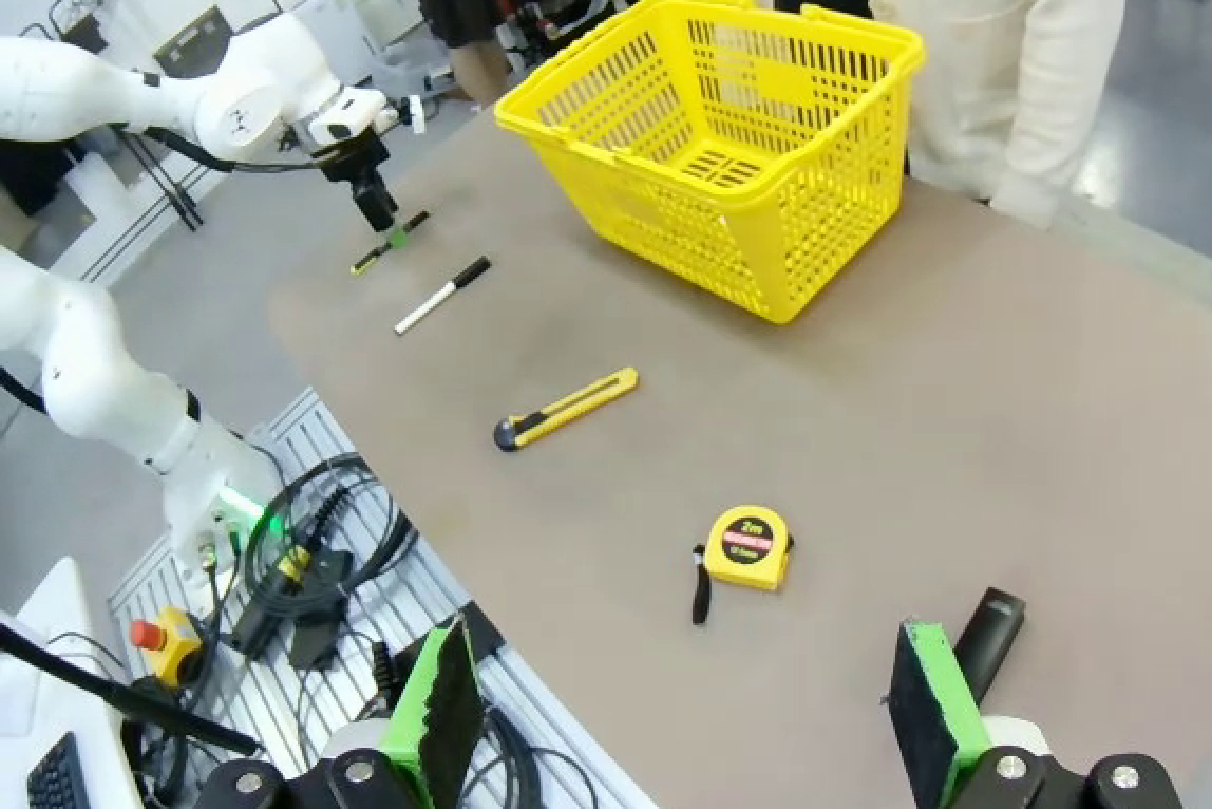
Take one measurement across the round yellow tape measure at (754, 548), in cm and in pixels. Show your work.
Real size ≈ 7.4 cm
Edges: (699, 574), (789, 532)
Apparent size = √((789 − 699)² + (574 − 532)²) = 99 px
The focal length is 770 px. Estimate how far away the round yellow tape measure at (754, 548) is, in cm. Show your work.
Distance = focal length × real size / apparent size = 770 × 7.4 / 99 = 57.6 cm
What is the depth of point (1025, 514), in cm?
51.5
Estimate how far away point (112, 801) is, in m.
0.663
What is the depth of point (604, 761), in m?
0.639
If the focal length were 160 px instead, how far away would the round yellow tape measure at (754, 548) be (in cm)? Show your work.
Distance = focal length × real size / apparent size = 160 × 7.4 / 99 = 12.0 cm
